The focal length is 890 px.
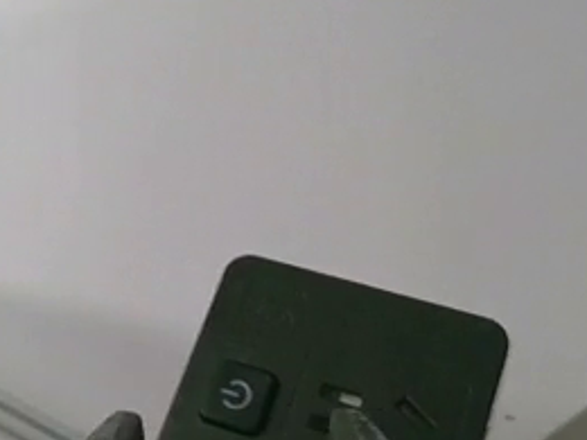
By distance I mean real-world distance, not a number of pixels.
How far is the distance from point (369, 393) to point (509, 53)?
1.494 feet

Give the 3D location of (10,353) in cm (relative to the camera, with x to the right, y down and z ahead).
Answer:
(-28.7, 13.5, 87.5)

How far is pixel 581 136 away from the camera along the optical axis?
0.603m

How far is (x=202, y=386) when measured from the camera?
0.173 m

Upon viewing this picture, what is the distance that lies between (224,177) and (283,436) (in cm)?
53.4

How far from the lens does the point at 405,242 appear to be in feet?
2.251

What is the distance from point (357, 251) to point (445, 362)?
1.739 ft

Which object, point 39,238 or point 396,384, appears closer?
point 396,384

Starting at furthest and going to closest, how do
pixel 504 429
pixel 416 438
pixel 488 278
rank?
pixel 504 429
pixel 488 278
pixel 416 438

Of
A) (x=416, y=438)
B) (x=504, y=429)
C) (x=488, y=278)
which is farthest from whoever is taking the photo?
(x=504, y=429)

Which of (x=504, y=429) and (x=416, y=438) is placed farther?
(x=504, y=429)

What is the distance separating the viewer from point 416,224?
67.4 cm

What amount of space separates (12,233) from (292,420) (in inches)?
26.06

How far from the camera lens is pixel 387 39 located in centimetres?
59.9

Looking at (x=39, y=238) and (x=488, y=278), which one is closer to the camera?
(x=488, y=278)

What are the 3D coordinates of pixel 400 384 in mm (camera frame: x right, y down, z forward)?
(21, 32, 169)

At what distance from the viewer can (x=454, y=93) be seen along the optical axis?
60.8cm

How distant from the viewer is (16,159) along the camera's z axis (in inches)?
28.69

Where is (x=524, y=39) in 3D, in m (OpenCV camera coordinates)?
(0.145, -0.113, 0.576)

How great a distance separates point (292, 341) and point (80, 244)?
2.031 feet

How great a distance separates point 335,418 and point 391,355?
33mm

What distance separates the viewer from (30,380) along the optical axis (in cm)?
89.2

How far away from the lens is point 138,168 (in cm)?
70.5
